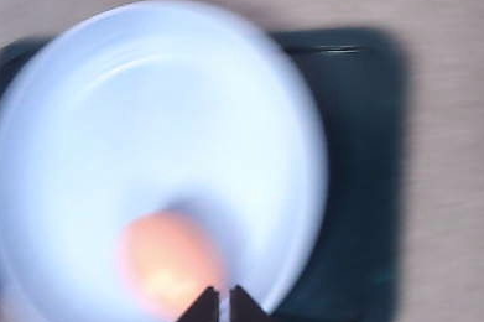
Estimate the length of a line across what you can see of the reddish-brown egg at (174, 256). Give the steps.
Real span ≈ 4.8 cm
Edges: (130, 285), (208, 235)
Span in the image = √((208 − 130)² + (285 − 235)²) = 93 px
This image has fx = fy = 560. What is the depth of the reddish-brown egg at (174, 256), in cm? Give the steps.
Depth = focal length × real span / span in the image = 560 × 4.8 / 93 = 28.9 cm
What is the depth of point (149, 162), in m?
0.324
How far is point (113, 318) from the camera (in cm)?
31.0
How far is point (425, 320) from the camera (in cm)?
26.5
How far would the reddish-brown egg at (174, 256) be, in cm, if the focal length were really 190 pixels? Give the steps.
Depth = focal length × real span / span in the image = 190 × 4.8 / 93 = 9.8 cm
